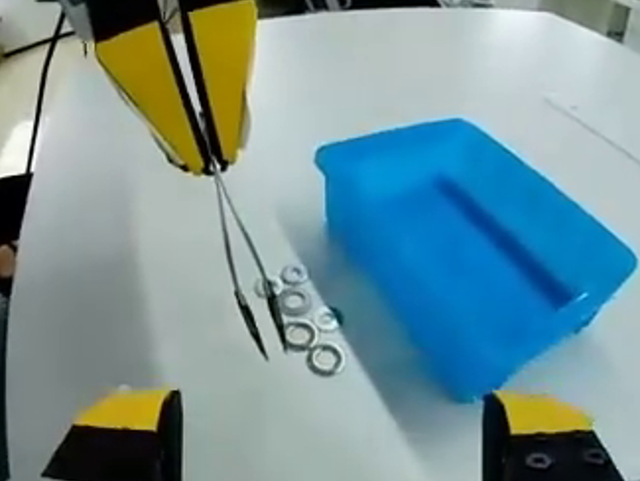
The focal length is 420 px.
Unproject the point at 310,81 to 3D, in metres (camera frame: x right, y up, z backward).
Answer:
(-0.012, 0.183, -0.456)

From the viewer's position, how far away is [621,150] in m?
0.364

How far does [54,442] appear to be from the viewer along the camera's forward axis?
160mm

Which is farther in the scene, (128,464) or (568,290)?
(568,290)

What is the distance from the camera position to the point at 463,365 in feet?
0.541

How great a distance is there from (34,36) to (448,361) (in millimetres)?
4624

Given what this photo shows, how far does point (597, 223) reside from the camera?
0.645ft

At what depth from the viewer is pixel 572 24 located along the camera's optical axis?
0.851m

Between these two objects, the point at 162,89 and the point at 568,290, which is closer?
the point at 162,89

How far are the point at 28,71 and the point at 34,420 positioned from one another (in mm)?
3805

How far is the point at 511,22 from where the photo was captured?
755 mm

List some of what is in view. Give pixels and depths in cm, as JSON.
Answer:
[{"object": "blue rectangular plastic container", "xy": [473, 241], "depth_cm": 26.3}]

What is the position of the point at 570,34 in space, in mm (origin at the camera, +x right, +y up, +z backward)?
(576, 467, -745)

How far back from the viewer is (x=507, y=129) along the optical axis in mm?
382

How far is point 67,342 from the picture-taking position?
0.205m

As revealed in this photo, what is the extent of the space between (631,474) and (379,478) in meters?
0.132

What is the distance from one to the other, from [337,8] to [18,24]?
3.332 meters

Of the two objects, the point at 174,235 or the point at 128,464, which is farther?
the point at 174,235
